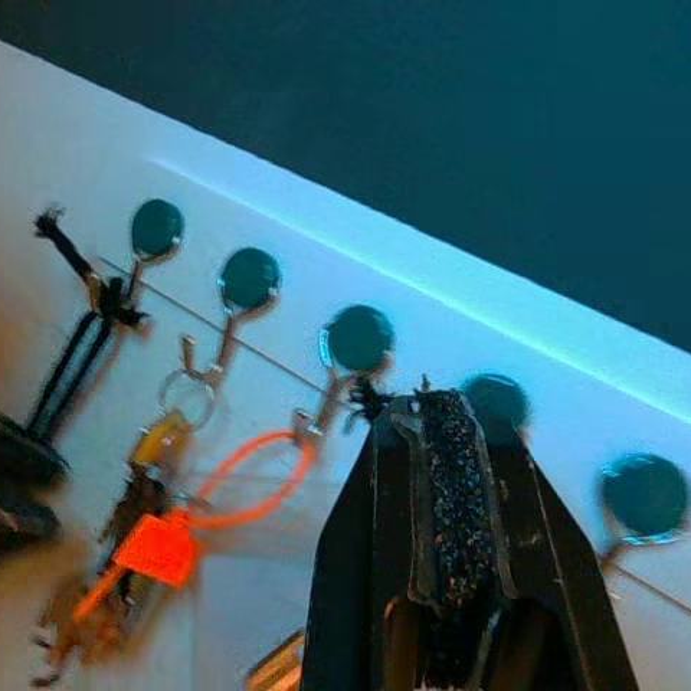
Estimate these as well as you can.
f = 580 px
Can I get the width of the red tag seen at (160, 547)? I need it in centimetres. approx. 1.9 centimetres
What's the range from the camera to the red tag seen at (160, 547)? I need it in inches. approx. 6.6 inches
